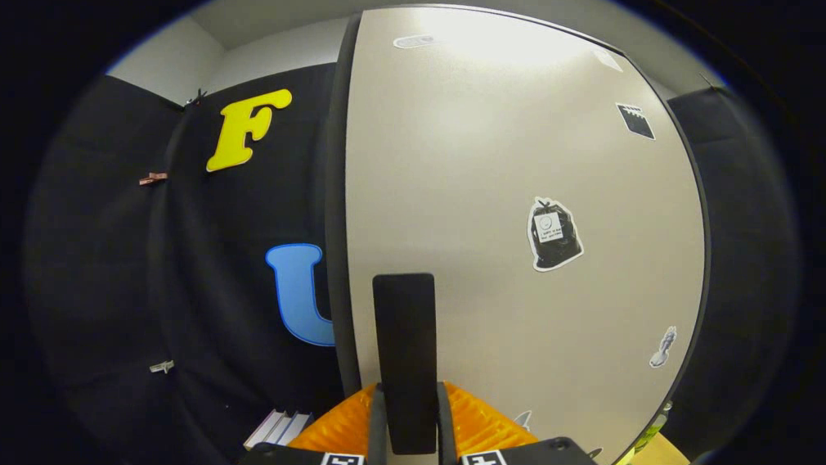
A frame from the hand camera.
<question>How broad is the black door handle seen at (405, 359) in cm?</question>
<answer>Roughly 3.0 centimetres.</answer>
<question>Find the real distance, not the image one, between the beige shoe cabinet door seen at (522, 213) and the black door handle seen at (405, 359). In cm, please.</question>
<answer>Roughly 12.0 centimetres.</answer>
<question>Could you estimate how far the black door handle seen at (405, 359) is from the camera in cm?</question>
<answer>Roughly 13.2 centimetres.</answer>
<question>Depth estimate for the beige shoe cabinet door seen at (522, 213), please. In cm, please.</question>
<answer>Roughly 15.4 centimetres.</answer>
